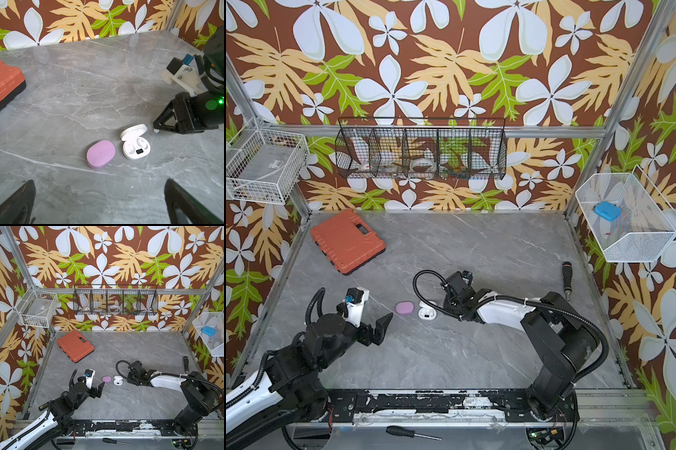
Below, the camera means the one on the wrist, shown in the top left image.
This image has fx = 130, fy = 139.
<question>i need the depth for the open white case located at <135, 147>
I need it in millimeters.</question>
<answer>271 millimeters</answer>
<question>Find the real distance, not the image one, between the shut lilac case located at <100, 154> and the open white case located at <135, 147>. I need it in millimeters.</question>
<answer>77 millimeters</answer>
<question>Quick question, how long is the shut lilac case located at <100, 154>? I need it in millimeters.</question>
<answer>60 millimeters</answer>
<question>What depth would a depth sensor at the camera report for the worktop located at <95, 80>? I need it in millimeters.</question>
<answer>416 millimeters</answer>
